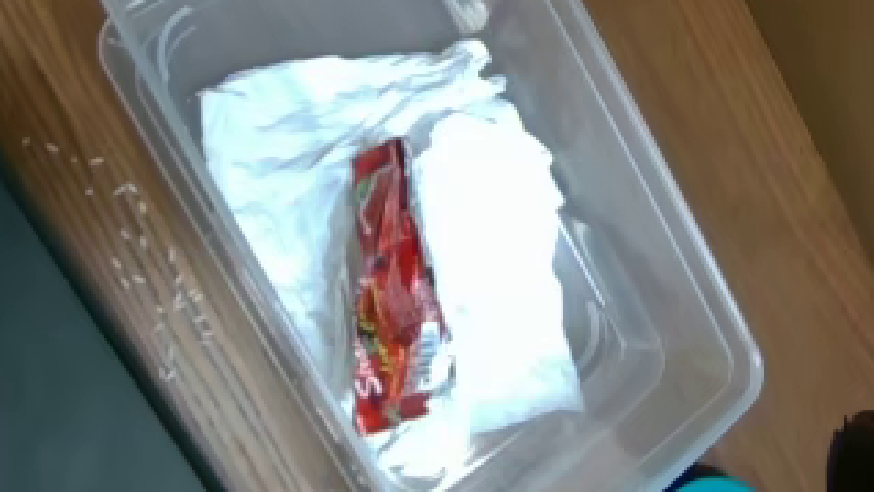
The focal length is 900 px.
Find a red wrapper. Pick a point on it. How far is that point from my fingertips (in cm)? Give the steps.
Where the fingertips would meet: at (399, 448), depth ≈ 9.5 cm
Red wrapper: at (399, 325), depth ≈ 41.3 cm
Ahead = object depth - fingertip depth = 41.3 - 9.5 = 31.8 cm
Right of the fingertips ≈ -0.3 cm
Down from the fingertips ≈ 5.6 cm
Straight-line distance = √(ahead² + right² + down²) = √(31.8² + (-0.3)² + 5.6²) = 32.3 cm
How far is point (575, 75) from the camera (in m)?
0.424
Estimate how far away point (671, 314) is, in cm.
46.7
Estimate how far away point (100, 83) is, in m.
0.434
